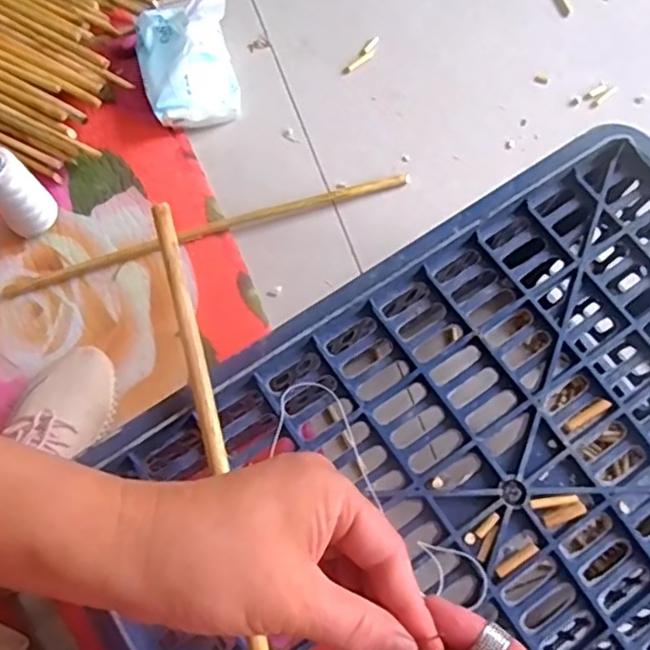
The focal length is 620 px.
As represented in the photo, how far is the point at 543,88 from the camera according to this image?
79.4cm

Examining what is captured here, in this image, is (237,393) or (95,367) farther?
(95,367)

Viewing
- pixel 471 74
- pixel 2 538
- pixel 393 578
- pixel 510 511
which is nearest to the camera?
pixel 2 538

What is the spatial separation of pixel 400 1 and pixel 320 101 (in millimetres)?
179

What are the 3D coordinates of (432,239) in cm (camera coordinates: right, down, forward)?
(7.2, -5.8, 42.0)

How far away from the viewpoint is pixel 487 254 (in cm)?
42.7

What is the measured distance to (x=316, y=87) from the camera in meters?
0.79

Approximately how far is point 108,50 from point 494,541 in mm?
709

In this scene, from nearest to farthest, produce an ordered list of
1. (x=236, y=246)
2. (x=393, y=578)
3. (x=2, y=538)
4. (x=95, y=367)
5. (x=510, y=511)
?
(x=2, y=538) → (x=393, y=578) → (x=510, y=511) → (x=95, y=367) → (x=236, y=246)

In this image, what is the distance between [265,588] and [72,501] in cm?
7.2

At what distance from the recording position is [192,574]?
0.20 m

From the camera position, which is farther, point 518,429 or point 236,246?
point 236,246

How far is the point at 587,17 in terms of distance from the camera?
825mm

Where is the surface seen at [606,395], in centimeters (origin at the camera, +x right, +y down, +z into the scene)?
(17.8, 4.5, 39.3)

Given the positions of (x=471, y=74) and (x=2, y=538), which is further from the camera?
(x=471, y=74)

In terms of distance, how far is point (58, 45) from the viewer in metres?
0.73

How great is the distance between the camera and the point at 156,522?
0.692 feet

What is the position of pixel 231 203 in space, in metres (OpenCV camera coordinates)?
(-0.108, -0.141, 0.723)

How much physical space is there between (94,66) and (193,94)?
4.85 inches

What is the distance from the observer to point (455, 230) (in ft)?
1.38

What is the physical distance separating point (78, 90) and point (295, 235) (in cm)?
30.2

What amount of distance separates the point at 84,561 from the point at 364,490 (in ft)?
0.66

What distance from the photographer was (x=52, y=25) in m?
0.73
